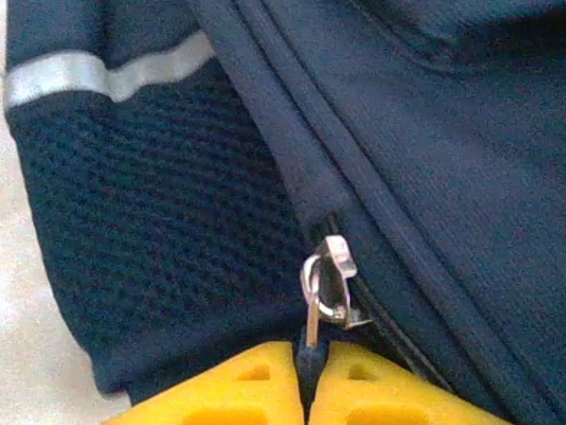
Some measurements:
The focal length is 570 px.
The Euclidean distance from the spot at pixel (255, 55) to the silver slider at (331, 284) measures 4.7 cm.
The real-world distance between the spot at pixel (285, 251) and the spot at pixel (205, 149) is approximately 3.3 cm.
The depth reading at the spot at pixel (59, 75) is 14.5 cm.
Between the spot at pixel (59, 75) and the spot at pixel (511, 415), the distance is 12.8 cm.
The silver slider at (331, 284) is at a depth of 9.1 cm.
